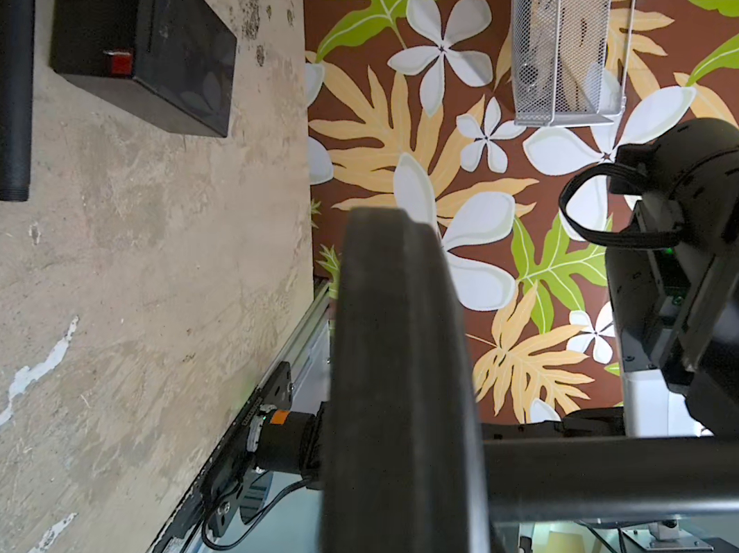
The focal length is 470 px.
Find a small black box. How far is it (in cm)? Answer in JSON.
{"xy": [144, 46], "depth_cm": 24.3}
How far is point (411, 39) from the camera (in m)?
0.642
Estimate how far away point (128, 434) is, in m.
0.328
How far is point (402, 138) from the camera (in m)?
0.691
